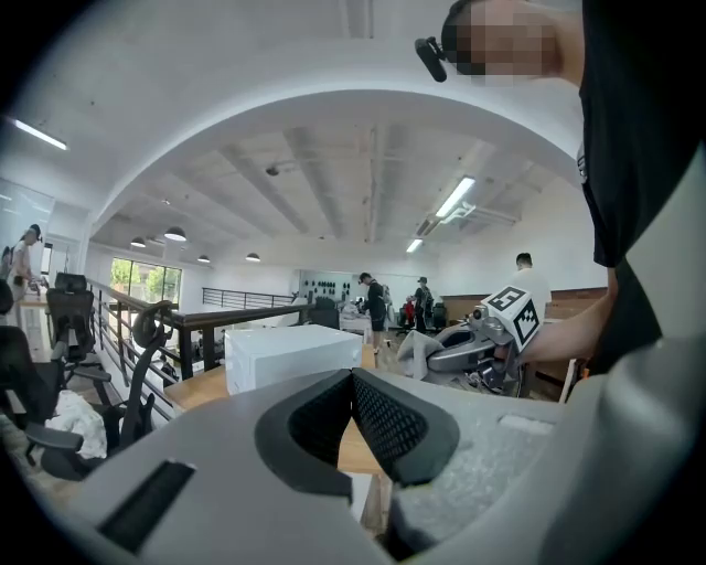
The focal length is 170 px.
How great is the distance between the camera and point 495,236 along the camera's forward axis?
312.0 cm

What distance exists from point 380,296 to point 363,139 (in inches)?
114.00

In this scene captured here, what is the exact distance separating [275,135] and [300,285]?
14.723ft

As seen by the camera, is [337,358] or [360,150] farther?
[360,150]

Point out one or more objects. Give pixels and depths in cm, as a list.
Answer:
- dark railing (210, 321): 74.5 cm

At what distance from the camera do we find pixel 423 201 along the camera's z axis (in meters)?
3.546

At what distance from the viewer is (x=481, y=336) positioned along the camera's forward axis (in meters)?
0.209

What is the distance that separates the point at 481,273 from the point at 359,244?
3.945m

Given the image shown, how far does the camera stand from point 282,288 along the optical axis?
5.758 metres

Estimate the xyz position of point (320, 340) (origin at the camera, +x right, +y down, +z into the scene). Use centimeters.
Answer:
(-11.8, 20.8, 58.8)

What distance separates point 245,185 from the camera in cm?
343.9

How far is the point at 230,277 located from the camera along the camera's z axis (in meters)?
5.727

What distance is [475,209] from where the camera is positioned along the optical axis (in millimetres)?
2398

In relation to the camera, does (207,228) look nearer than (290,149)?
No

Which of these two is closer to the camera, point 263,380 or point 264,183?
point 263,380

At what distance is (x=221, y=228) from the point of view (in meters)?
5.309

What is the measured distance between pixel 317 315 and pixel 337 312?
365mm

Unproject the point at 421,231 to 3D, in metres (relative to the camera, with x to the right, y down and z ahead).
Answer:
(1.656, -1.253, 3.745)
